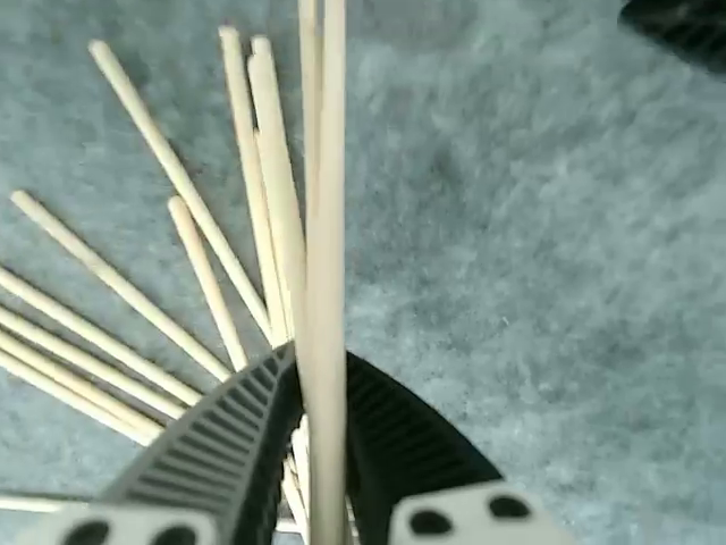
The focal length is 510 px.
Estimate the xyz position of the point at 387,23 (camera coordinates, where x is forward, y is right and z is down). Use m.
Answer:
(0.143, 0.009, -0.068)

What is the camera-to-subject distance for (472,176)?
16.1 cm

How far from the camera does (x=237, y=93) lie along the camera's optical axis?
15.3cm

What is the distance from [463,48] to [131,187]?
111 millimetres

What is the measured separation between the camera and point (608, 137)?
0.154 m

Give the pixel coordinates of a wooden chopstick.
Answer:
[327, 194]

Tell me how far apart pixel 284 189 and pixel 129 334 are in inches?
3.45

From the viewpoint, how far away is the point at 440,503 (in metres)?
0.075

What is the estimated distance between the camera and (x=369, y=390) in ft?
0.363

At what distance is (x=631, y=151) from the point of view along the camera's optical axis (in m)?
0.155

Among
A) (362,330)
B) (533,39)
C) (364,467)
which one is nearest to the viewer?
(364,467)

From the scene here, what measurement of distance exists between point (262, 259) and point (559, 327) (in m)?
0.107

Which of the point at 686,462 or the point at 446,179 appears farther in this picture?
the point at 686,462

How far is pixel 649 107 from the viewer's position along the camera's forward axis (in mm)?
150

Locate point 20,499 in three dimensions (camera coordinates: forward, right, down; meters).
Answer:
(0.234, -0.151, 0.105)

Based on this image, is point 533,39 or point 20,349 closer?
point 533,39

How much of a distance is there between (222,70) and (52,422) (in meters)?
0.161

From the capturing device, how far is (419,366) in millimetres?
192
